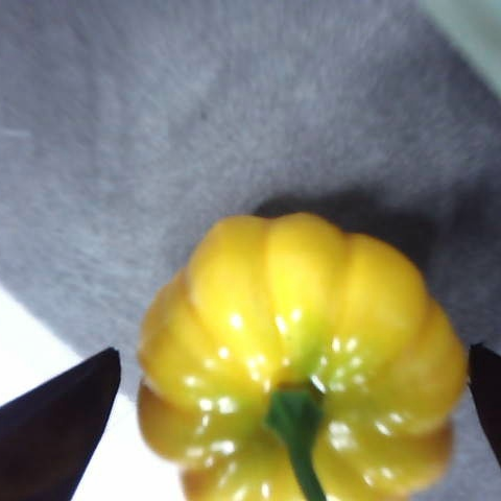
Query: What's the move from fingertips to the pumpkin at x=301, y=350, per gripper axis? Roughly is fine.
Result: Right: 1 millimetre, up: 19 millimetres, back: 23 millimetres.
